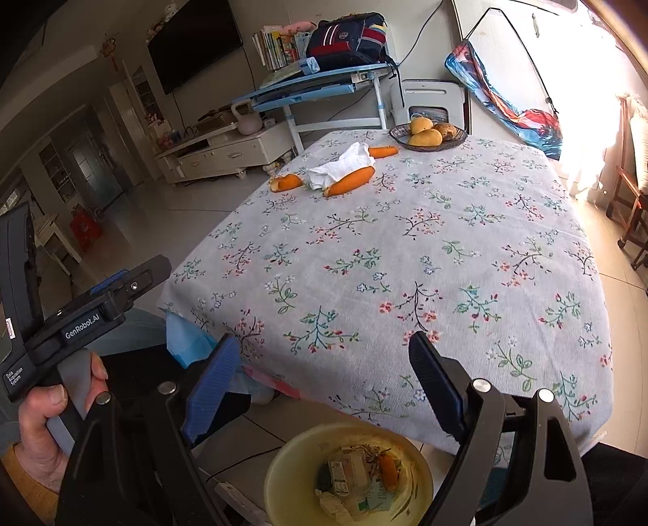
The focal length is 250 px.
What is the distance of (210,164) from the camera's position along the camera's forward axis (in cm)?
168.0

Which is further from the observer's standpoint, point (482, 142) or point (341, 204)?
point (482, 142)

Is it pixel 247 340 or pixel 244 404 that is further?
pixel 244 404

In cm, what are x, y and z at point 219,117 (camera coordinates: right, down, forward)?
(-71.5, -105.5, 135.4)

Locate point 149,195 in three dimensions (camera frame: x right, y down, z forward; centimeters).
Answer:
(-218.9, -95.5, 245.2)

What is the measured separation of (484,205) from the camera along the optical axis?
0.240 metres

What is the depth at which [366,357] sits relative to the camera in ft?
0.532

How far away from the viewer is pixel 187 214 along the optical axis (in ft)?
5.086

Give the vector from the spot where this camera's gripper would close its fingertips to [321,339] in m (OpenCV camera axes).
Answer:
(-0.003, 0.014, 0.051)

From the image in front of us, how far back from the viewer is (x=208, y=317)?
9.49 inches

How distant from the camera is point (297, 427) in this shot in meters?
0.502

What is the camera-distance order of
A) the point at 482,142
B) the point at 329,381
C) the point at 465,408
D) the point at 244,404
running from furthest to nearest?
the point at 244,404 > the point at 482,142 > the point at 329,381 > the point at 465,408

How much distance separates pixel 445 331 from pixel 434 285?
0.044 m

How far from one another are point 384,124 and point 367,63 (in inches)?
15.86

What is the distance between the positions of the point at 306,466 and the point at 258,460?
20.6 cm

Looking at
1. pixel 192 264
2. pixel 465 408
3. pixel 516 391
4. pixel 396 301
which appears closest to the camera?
pixel 465 408

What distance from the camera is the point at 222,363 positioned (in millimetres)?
90

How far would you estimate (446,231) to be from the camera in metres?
0.228

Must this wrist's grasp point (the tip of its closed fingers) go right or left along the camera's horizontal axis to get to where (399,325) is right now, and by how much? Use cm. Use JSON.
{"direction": "right", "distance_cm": 5.4}

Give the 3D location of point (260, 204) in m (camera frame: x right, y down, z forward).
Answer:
(-0.095, -0.102, 0.358)

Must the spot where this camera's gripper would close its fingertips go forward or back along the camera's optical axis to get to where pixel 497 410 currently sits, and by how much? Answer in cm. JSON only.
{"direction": "back", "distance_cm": 7.5}

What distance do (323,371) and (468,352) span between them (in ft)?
0.336

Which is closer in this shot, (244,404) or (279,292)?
(279,292)

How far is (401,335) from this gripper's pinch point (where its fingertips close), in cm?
6.6

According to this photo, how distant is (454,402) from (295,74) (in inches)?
52.66

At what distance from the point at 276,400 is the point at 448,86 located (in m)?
1.358

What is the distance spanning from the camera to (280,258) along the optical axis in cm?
25.8
